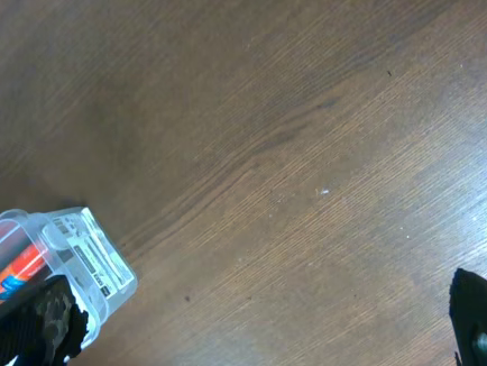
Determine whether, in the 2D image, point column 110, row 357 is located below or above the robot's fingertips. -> below
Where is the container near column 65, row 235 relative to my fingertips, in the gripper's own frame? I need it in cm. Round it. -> 17 left / 13 down / 21 forward
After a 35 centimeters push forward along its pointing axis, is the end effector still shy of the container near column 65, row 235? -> no
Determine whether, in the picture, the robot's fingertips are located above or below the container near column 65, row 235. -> below
